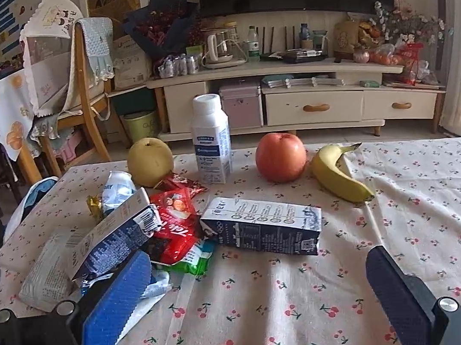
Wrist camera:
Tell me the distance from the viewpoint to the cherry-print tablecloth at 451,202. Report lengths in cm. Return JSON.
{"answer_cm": 32.1}

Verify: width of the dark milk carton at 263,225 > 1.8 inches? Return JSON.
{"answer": true}

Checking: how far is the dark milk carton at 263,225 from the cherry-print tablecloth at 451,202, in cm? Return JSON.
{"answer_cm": 28.9}

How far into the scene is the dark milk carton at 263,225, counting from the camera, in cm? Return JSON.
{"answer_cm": 27.1}

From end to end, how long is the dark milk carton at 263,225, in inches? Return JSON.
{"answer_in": 5.1}

